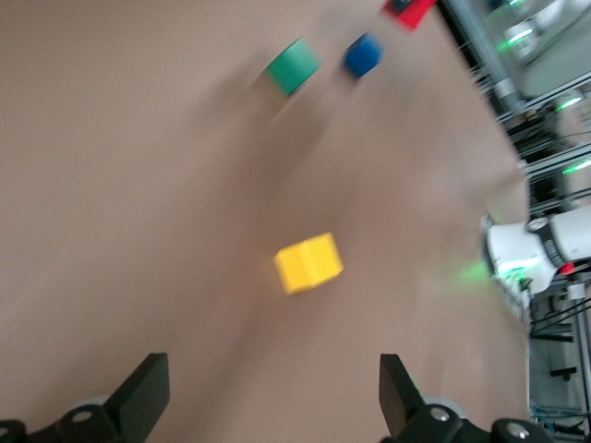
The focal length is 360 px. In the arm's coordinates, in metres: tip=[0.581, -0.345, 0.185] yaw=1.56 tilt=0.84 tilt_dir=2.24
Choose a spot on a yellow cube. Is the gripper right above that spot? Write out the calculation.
Yellow cube: pixel (310, 262)
Spot straight below the gripper: (135, 370)
Error right in the picture ~ 0.166 m
Error up in the picture ~ 0.117 m
Picture right, in the arm's axes = (cos(yaw), sin(yaw)) = (cos(1.56), sin(1.56)) = (0.011, 1.000)
Picture up, in the arm's axes = (-sin(yaw), cos(yaw)) = (-1.000, 0.011)
Move = error right * picture right + error up * picture up = 0.166 * (0.011, 1.000) + 0.117 * (-1.000, 0.011) = (-0.115, 0.167) m
Target = tip + move = (0.581, -0.345) + (-0.115, 0.167) = (0.466, -0.178) m
Length of the move = sqrt((-0.115)**2 + 0.167**2) = 0.203 m
Lined up (within 0.02 m)? 0.203 >= 0.02, so no
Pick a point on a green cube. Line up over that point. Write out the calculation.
Green cube: pixel (296, 64)
Spot straight below the gripper: (135, 370)
Error right in the picture ~ 0.139 m
Error up in the picture ~ 0.399 m
Picture right, in the arm's axes = (cos(yaw), sin(yaw)) = (cos(1.56), sin(1.56)) = (0.011, 1.000)
Picture up, in the arm's axes = (-sin(yaw), cos(yaw)) = (-1.000, 0.011)
Move = error right * picture right + error up * picture up = 0.139 * (0.011, 1.000) + 0.399 * (-1.000, 0.011) = (-0.397, 0.143) m
Target = tip + move = (0.581, -0.345) + (-0.397, 0.143) = (0.184, -0.202) m
Length of the move = sqrt((-0.397)**2 + 0.143**2) = 0.422 m
Lined up before the move (within 0.02 m)? 0.422 >= 0.02, so no
